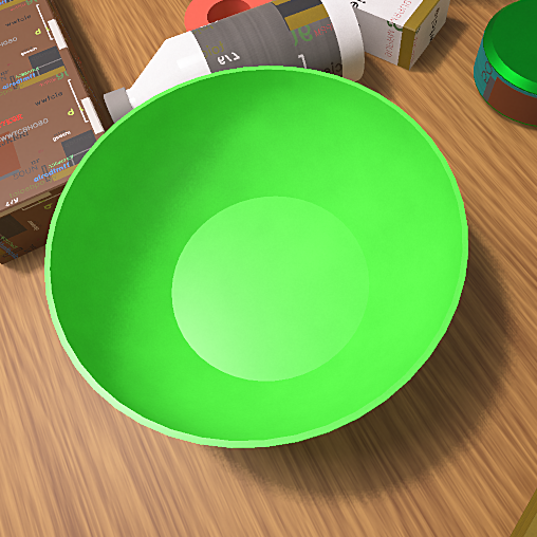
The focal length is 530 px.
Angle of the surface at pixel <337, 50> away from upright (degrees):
30
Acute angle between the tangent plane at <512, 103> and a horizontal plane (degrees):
90
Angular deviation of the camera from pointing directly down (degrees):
24
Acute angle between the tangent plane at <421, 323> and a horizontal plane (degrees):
65
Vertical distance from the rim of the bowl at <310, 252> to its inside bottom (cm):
6.8
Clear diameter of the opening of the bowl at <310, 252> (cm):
18.3
